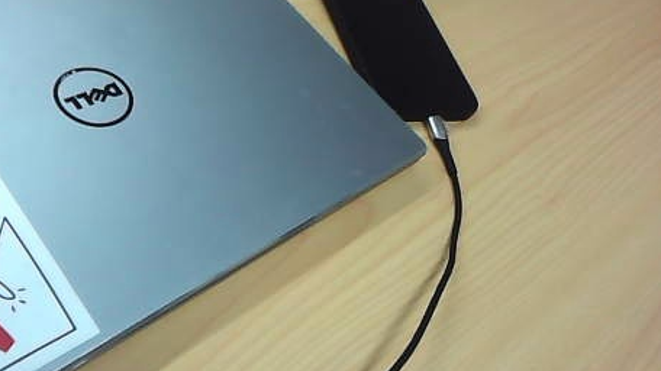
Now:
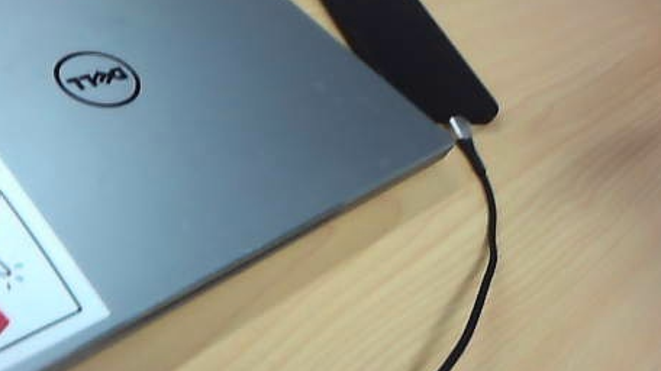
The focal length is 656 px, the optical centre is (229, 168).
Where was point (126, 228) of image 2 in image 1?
[116, 248]
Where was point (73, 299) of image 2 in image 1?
[68, 319]
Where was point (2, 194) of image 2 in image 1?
[6, 220]
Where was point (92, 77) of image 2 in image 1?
[88, 95]
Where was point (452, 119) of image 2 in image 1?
[431, 118]
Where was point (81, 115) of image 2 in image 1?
[78, 135]
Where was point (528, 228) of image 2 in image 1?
[490, 228]
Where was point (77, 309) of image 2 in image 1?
[72, 328]
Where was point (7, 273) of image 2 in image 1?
[12, 296]
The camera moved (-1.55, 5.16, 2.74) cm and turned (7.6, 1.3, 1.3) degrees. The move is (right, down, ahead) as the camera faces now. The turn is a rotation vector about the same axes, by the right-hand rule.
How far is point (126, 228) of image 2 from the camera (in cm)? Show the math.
Same point in image 1: (116, 248)
Lens distortion: small
Corrected for the turn = (116, 248) rotated by (-7.6, -1.3, -1.3) degrees = (100, 342)
Shift in y = 342 - 228 = 114 px
Pixels from centre = 342 - 168 = 174 px
Depth = (focal length × move down - pixels from centre × move ahead) / shift = (656 × 5.16 - 174 × 2.74) / 114 = (3384.96 - 476.76) / 114 = 2908.2 / 114 = 25.5 cm
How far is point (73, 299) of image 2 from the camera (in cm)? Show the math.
Same point in image 1: (68, 319)
Lens distortion: small
Corrected for the turn = (68, 319) rotated by (-7.6, -1.3, -1.3) degrees = (50, 419)
Shift in y = 419 - 299 = 120 px
Pixels from centre = 419 - 168 = 251 px
Depth = (focal length × move down - pixels from centre × move ahead) / shift = (656 × 5.16 - 251 × 2.74) / 120 = (3384.96 - 687.74) / 120 = 2697.22 / 120 = 22.5 cm
